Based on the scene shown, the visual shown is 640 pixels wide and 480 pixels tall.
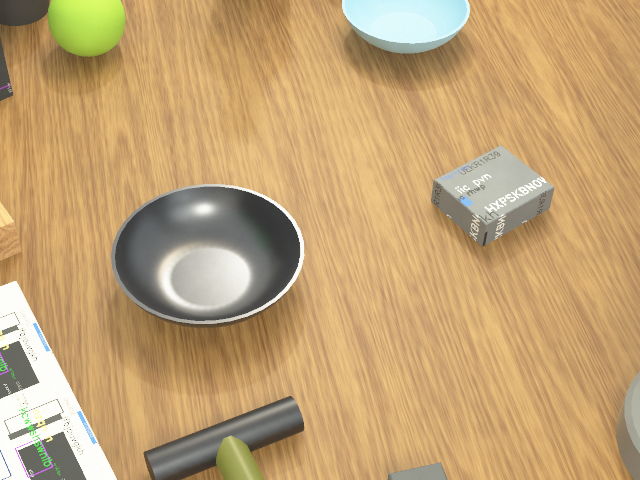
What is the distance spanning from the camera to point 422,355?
2.759 feet

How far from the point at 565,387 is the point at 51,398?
41.5 cm

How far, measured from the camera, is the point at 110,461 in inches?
30.30

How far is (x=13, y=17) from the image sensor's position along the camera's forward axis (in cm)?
111.6

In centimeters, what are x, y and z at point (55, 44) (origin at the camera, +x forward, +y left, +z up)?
(110.5, 26.6, 19.7)

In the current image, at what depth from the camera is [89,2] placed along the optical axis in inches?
41.13

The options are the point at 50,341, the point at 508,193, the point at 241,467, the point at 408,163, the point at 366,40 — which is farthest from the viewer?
the point at 366,40

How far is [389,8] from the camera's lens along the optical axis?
1.151 meters

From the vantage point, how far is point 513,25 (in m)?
1.146

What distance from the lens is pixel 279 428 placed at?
2.517 ft

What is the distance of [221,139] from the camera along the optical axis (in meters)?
1.010

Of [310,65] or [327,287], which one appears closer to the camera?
[327,287]

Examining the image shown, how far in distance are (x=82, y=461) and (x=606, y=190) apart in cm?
59.3

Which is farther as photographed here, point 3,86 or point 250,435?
point 3,86

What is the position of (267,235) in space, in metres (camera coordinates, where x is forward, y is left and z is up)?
(0.906, 0.043, 0.004)

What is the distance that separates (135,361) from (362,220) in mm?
234

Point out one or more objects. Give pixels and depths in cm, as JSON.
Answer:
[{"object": "bowl", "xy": [207, 255], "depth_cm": 90.3}]

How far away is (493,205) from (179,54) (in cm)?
37.2
